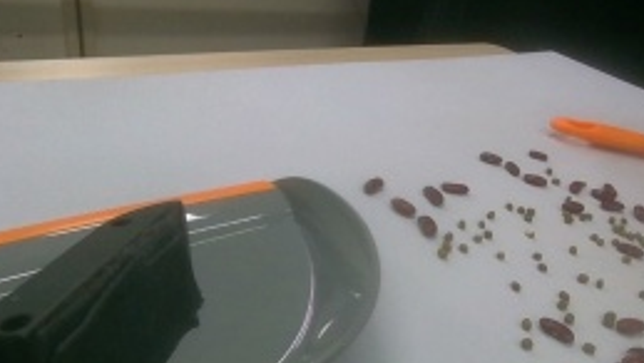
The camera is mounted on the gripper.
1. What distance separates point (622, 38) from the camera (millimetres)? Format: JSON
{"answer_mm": 958}
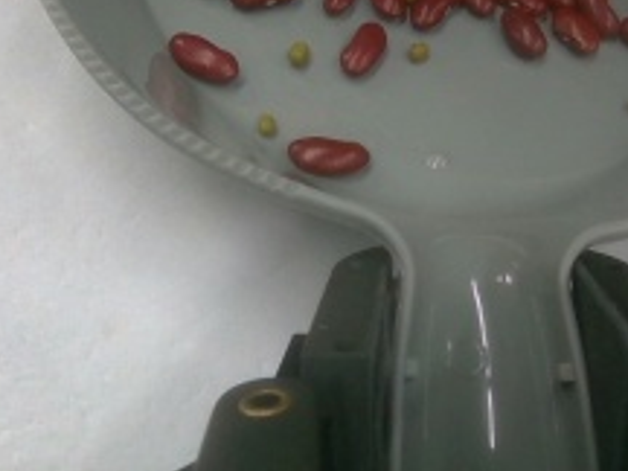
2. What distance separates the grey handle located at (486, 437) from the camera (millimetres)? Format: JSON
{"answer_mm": 76}
